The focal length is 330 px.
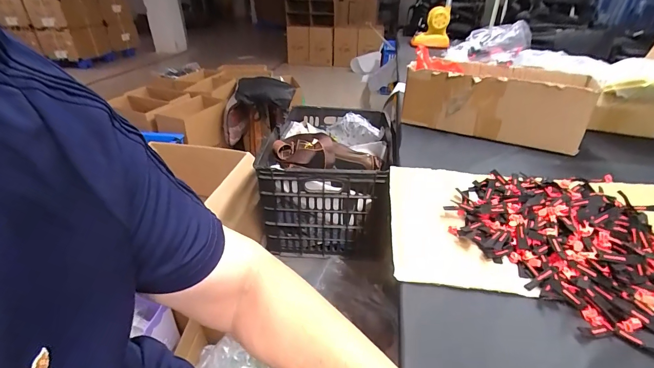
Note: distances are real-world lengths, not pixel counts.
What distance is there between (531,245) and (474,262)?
0.08 metres

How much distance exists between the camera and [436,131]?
85.2cm

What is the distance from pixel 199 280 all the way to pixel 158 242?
50 millimetres

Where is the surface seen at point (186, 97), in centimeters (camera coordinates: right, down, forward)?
(-77.4, -47.5, 181.5)

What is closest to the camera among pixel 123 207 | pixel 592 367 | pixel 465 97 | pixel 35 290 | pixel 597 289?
pixel 35 290

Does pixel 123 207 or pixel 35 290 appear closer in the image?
pixel 35 290

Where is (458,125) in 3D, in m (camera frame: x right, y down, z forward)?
(0.328, -0.147, 0.828)

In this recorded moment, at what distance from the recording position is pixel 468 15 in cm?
195.3

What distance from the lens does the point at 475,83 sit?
761mm

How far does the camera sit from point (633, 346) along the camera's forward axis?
1.191ft

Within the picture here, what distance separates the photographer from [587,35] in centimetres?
136.6

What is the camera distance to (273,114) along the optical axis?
174.2cm

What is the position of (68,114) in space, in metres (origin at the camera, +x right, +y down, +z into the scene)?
(-0.146, -0.039, 0.187)

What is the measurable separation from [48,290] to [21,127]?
0.09m

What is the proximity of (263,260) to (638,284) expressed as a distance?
1.489 ft

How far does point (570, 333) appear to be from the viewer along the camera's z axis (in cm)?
37.7

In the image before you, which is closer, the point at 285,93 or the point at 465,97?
the point at 465,97

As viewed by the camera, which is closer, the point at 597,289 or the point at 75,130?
the point at 75,130

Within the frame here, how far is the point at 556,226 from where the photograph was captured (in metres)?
0.47

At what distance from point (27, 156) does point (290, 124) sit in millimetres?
891

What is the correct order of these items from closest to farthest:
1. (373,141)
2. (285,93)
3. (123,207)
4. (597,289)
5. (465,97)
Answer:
(123,207), (597,289), (465,97), (373,141), (285,93)

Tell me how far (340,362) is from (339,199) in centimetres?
56.3

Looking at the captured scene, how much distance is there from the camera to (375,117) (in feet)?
3.63
